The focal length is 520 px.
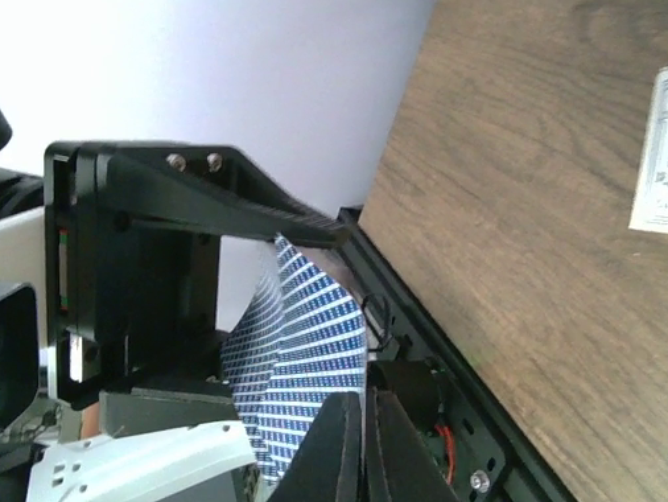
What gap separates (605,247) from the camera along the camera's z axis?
323 millimetres

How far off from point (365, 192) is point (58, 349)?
544mm

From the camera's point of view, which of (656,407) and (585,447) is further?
(585,447)

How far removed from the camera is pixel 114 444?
39.1cm

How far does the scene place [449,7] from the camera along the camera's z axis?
506mm

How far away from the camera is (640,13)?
1.024ft

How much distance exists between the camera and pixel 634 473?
0.293 meters

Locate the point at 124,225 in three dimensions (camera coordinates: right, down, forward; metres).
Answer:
(-0.072, -0.009, 0.181)

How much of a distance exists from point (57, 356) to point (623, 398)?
0.300 m

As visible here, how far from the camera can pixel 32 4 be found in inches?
19.13

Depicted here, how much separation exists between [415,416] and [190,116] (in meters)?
0.401

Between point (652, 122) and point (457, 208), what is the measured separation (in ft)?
0.656

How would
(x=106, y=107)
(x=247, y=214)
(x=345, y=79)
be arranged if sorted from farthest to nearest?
(x=345, y=79) > (x=106, y=107) > (x=247, y=214)

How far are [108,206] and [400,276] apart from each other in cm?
40.2

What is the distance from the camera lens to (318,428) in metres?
0.076

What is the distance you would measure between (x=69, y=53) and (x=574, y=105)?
47.4cm

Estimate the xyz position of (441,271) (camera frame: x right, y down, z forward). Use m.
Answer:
(0.101, 0.019, 0.479)

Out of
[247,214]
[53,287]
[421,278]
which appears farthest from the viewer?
[421,278]

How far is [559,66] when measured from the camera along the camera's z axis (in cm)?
37.0

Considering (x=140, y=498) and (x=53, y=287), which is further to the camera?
(x=140, y=498)

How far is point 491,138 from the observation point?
43.2 centimetres

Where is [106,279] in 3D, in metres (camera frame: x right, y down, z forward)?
(-0.078, 0.010, 0.180)

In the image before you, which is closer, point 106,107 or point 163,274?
point 163,274
